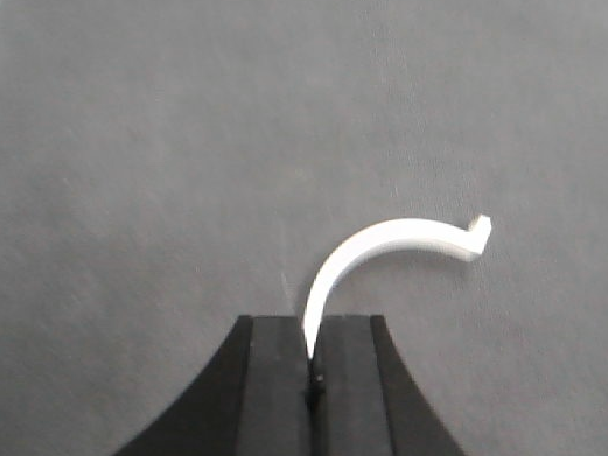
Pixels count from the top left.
### How much more distant than point 285,428 is point 49,443?
24.9cm.

### Estimate the camera's range to point 84,420.
33.8cm.

### which one is more distant point 344,416 or point 544,78
Point 544,78.

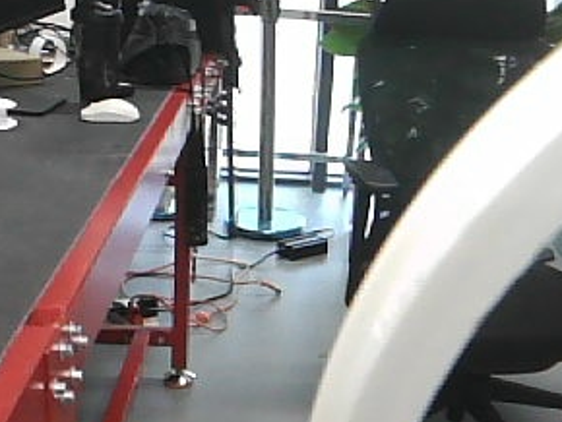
### How much more distant than point 361,421 is point 187,39?
192.8cm.

### Estimate the camera's range to point 547,345.
178.4cm.

### which one is more distant point 231,291 or point 388,132
Point 231,291.

